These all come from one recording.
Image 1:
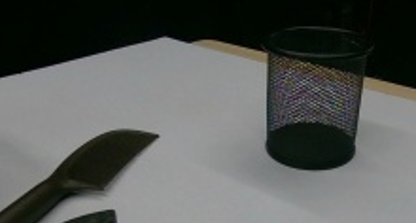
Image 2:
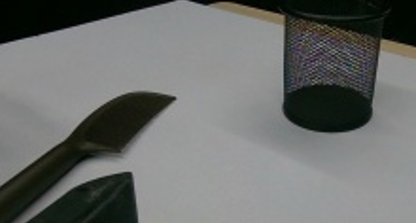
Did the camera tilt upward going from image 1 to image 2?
No

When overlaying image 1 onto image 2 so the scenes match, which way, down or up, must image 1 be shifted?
Up

